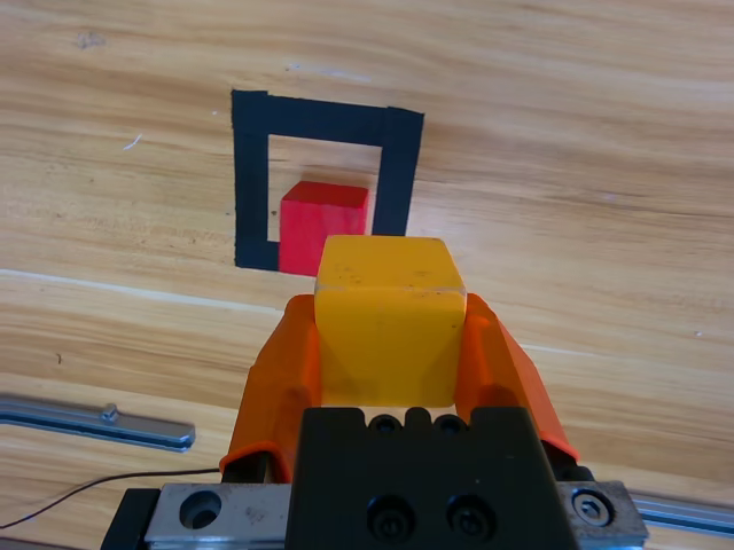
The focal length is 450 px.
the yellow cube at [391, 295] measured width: 4 cm
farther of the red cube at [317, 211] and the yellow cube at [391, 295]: The red cube
